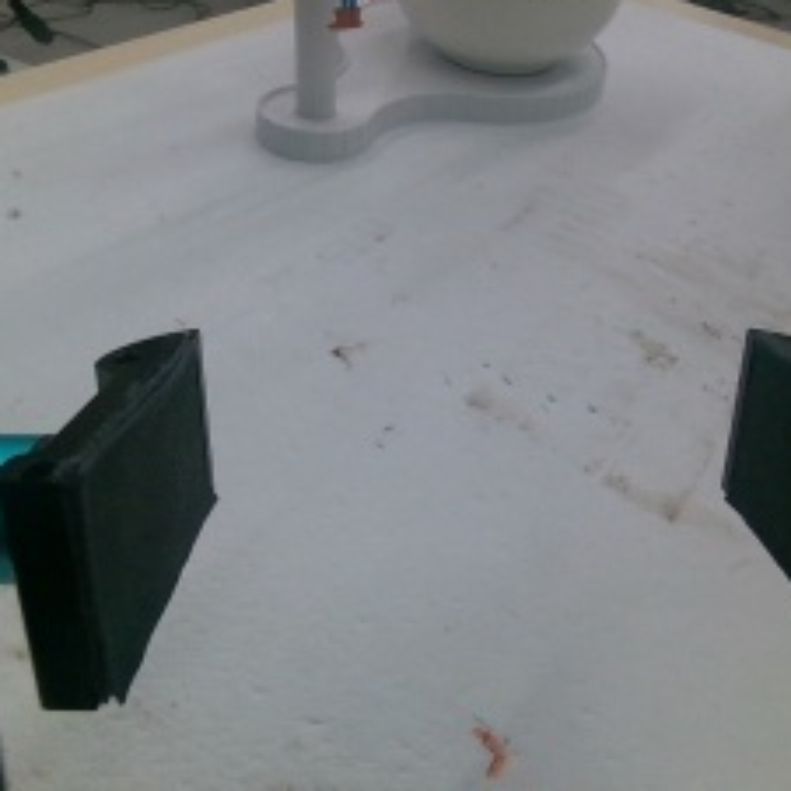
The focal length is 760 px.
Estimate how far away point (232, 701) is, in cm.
17.5
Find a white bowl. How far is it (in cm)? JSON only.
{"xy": [502, 19], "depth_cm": 39.3}
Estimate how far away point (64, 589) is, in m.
0.071
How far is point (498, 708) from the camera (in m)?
0.180
